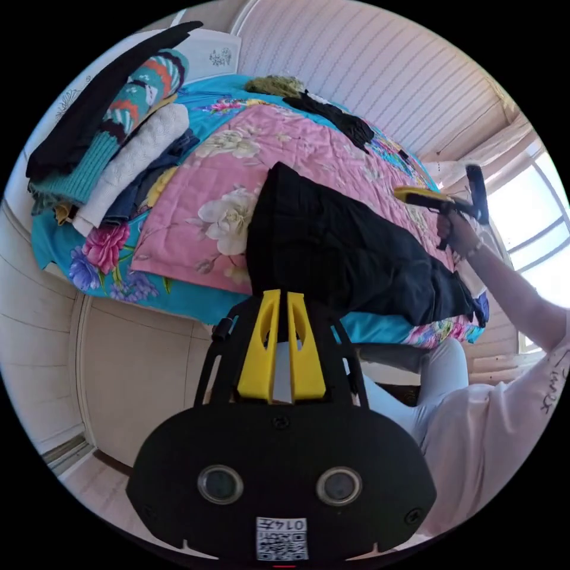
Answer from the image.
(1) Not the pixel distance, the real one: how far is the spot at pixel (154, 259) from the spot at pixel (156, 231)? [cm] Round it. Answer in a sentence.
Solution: In the real scene, the spot at pixel (154, 259) and the spot at pixel (156, 231) are separated by 6 cm, point to point.
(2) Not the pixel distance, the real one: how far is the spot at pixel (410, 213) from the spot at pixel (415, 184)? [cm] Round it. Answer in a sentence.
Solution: In the real scene, the spot at pixel (410, 213) and the spot at pixel (415, 184) are separated by 62 cm, point to point.
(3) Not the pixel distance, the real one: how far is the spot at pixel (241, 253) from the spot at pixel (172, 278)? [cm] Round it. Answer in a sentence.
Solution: In the real scene, the spot at pixel (241, 253) and the spot at pixel (172, 278) are separated by 16 cm, point to point.
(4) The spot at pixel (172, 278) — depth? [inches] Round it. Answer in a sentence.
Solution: Along the camera's viewing axis, the spot at pixel (172, 278) is 12 in out.
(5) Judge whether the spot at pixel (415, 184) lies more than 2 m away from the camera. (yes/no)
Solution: No
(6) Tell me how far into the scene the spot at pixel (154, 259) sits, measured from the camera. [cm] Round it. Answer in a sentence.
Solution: The distance between the lens and the spot at pixel (154, 259) is 27 cm.
